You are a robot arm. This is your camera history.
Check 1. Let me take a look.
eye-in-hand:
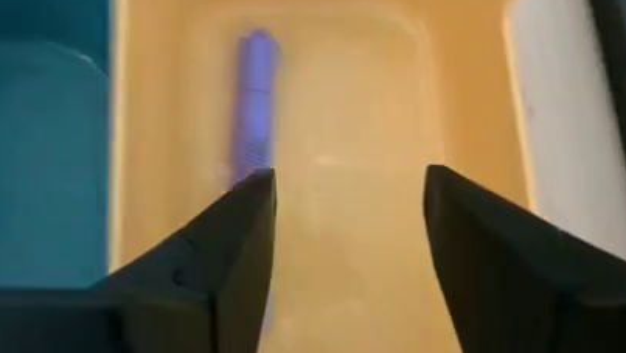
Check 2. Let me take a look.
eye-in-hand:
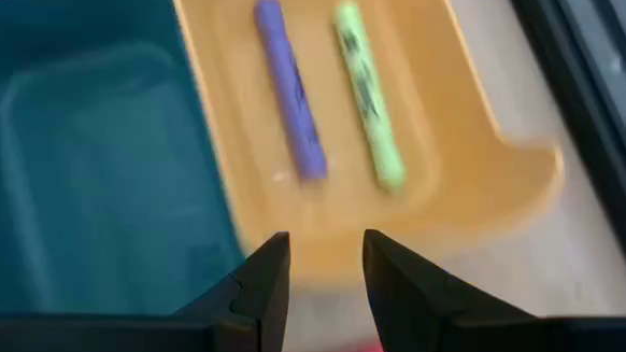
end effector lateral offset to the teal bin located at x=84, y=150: left 5.4 inches
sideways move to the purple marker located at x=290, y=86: left 0.4 inches
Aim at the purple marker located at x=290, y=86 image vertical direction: up
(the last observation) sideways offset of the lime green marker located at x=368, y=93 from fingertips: right 1.5 inches
